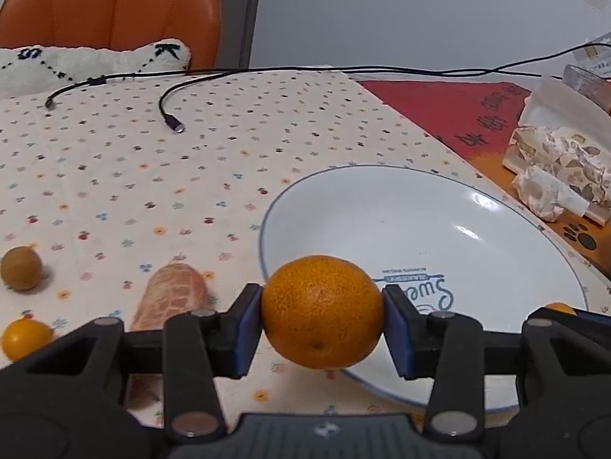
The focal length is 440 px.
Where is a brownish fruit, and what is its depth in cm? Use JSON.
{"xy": [20, 268], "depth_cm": 20.0}
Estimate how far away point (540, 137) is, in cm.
44.0
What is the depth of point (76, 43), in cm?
76.0
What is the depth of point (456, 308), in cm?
26.4
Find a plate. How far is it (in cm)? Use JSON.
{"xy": [456, 249], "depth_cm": 31.1}
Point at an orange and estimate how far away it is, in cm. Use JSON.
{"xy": [321, 308], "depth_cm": 13.1}
